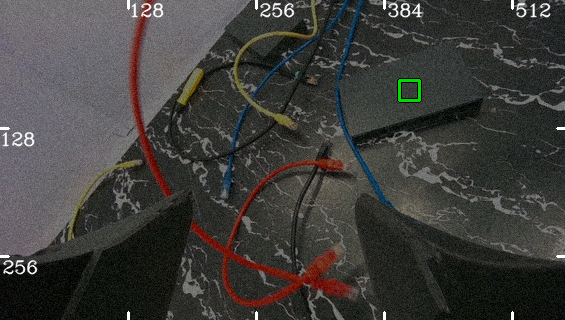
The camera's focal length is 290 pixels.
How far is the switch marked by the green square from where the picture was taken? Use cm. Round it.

Estimated at 37 cm.

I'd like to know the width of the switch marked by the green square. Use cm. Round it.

Looks like 10 cm.

